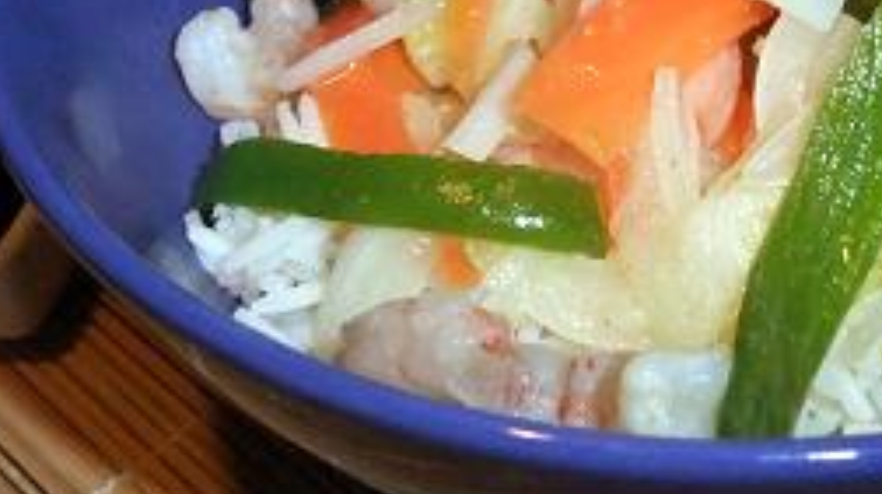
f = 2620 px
What's the 3D distance the green pepper strip at (859, 169) to the cooked shrimp at (481, 362)? Report lengths in centimetres. Reply in plain English.
Answer:
Roughly 4.2 cm in a straight line.
Work out how far the orange carrot slice at (649, 40) is from the camera's viewpoint. Report lengths in centimetres. Reply in plain English.
Answer:
28.0 cm or so.
Less than 10 cm between the lens and the cooked shrimp at (481, 362)? (yes/no)
Answer:
no
what depth is the surface at (439, 239) at
Report lengths in centimetres. Reply in plain English.
Answer:
Somewhere near 28.2 cm.
Find the real distance, not the image one, between the orange carrot slice at (649, 40) and the surface at (852, 197). Report lengths in centimetres. Reply in plain English.
Answer:
About 3.3 cm.
